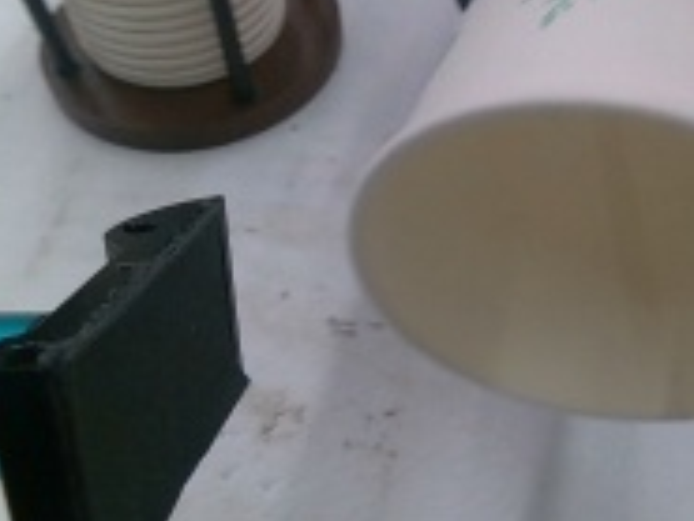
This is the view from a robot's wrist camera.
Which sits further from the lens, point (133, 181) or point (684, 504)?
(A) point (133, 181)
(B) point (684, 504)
A
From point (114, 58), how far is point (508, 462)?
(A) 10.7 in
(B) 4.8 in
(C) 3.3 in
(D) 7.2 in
D
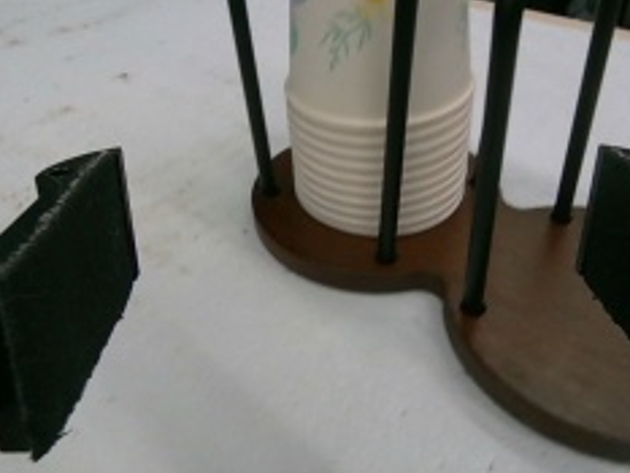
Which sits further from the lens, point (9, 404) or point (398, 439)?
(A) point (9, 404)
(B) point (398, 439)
B
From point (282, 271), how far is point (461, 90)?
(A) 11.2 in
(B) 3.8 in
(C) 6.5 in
B
